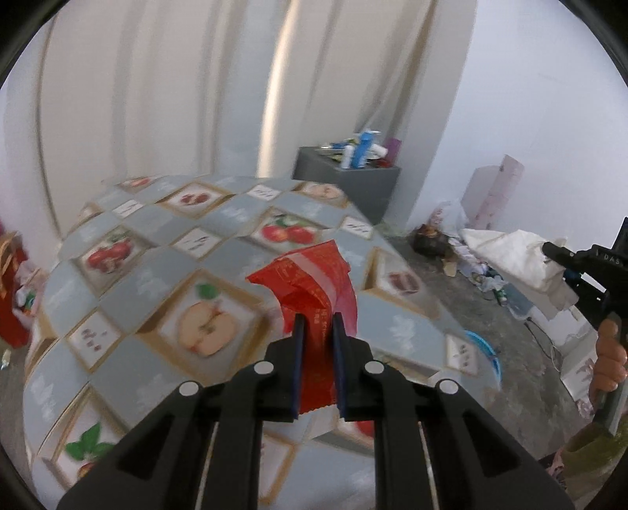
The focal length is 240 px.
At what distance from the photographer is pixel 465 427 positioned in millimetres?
46

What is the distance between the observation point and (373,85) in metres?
1.129

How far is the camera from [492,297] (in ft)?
3.916

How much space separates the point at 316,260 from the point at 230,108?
1.105 m

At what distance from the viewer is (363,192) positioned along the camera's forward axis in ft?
3.886

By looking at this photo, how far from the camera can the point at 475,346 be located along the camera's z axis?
291 mm

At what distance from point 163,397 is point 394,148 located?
1430 millimetres

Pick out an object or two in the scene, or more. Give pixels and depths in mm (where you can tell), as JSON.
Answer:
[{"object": "crumpled red wrapper", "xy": [310, 275], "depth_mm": 127}, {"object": "red bag", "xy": [16, 310]}, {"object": "fruit-print tablecloth", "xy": [157, 275], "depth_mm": 277}, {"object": "grey cabinet", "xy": [349, 184], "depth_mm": 1077}]

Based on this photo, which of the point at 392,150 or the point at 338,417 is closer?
the point at 338,417

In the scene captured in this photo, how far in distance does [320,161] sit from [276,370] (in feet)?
3.611

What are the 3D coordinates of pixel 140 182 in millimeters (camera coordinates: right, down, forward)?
(-430, -203, 464)

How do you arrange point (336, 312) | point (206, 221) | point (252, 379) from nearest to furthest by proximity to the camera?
point (252, 379) < point (336, 312) < point (206, 221)

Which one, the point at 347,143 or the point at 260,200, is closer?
the point at 260,200

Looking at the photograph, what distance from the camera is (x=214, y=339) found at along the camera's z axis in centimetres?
23.4

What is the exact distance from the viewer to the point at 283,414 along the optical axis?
0.063 m

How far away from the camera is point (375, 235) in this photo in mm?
466

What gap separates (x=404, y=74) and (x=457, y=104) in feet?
1.351

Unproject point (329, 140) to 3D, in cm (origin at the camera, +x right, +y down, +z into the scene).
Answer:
(9.3, -70.6, 125.6)
